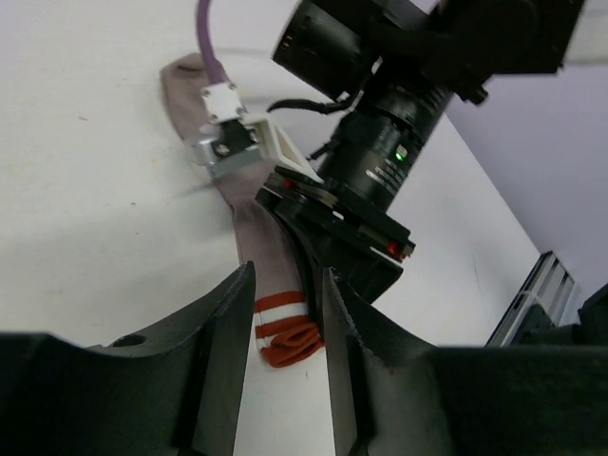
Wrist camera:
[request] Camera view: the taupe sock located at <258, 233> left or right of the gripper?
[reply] left
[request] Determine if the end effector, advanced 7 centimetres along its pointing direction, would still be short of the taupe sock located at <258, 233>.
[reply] yes
